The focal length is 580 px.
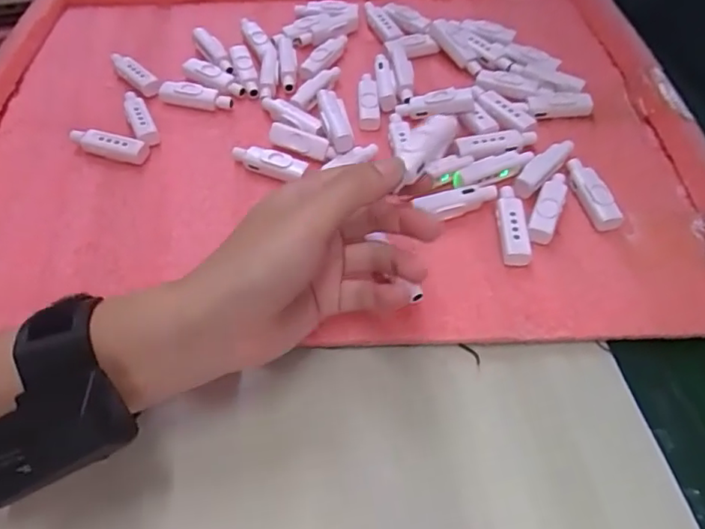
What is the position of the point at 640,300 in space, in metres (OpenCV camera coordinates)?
(0.166, 0.021, 0.341)

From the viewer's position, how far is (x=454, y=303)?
336mm

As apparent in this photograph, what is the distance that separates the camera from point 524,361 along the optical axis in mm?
329

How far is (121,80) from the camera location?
0.45m

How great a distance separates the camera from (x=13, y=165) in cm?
40.2

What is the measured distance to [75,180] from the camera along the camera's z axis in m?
0.39

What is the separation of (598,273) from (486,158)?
0.10m

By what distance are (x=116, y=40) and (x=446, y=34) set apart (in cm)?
28.9

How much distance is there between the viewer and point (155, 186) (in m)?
0.39

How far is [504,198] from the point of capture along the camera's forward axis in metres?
0.37

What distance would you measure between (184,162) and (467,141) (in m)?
0.20

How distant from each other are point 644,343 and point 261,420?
0.22m

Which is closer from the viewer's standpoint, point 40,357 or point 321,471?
point 40,357

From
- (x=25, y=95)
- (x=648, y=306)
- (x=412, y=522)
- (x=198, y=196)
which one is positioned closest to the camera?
(x=412, y=522)

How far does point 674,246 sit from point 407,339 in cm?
18.1

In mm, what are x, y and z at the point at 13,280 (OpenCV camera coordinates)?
(-205, 10, 343)

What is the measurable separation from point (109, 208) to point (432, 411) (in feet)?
0.80

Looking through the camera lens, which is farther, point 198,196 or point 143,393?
point 198,196

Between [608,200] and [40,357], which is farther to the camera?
[608,200]

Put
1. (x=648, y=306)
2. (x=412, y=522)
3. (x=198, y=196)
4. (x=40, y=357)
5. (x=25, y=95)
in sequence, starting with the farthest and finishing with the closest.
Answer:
(x=25, y=95), (x=198, y=196), (x=648, y=306), (x=412, y=522), (x=40, y=357)

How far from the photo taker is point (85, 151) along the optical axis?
40.2 cm

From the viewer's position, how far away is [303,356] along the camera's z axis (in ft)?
1.06

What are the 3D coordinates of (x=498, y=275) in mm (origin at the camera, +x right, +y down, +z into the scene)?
(86, 6, 346)
